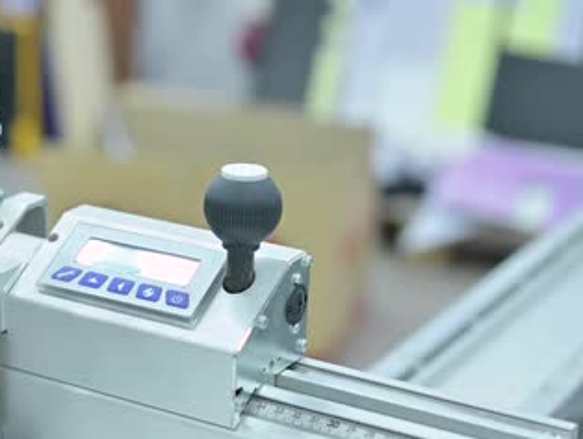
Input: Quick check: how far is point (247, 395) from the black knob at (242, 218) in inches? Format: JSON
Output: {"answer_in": 4.1}
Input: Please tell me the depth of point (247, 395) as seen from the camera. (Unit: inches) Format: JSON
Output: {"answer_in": 47.0}
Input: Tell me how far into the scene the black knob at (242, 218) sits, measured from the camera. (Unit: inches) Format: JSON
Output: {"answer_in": 45.8}
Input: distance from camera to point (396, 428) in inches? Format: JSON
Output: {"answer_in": 45.8}
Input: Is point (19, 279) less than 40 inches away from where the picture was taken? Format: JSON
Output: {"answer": false}
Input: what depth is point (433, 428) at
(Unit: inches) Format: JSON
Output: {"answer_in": 45.9}
